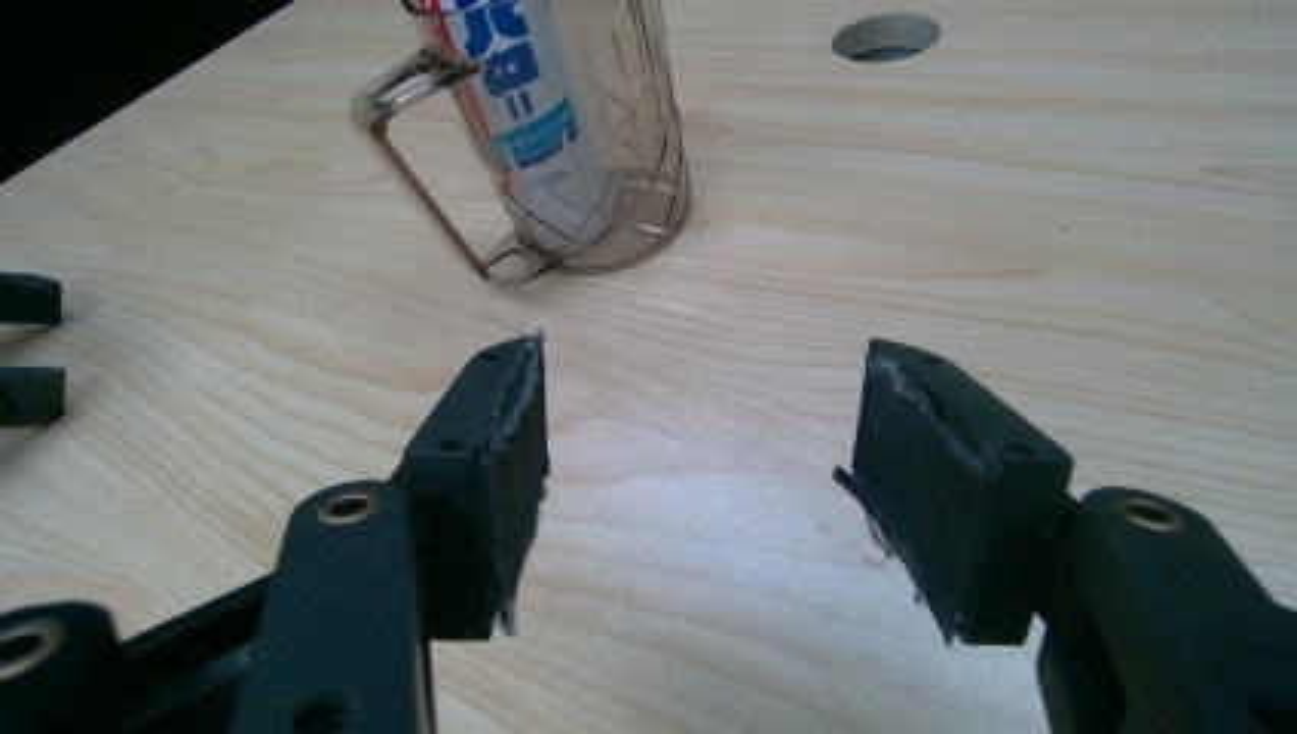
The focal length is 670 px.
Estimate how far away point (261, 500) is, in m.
0.217
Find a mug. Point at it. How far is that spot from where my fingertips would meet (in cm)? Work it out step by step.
Where the fingertips would meet: pixel (700, 405), depth: about 11.2 cm
Mug: pixel (613, 185), depth: about 22.5 cm
Forward = object depth - fingertip depth = 22.5 - 11.2 = 11.3 cm
Right of the fingertips: about -2.0 cm
Down from the fingertips: about -6.8 cm
Total distance = sqrt(forward^2 + right^2 + down^2) = sqrt(11.3^2 + (-2.0)^2 + (-6.8)^2) = 13.3 cm
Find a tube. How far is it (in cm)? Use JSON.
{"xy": [512, 108], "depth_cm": 20.0}
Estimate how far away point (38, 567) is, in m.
0.221
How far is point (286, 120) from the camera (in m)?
0.423
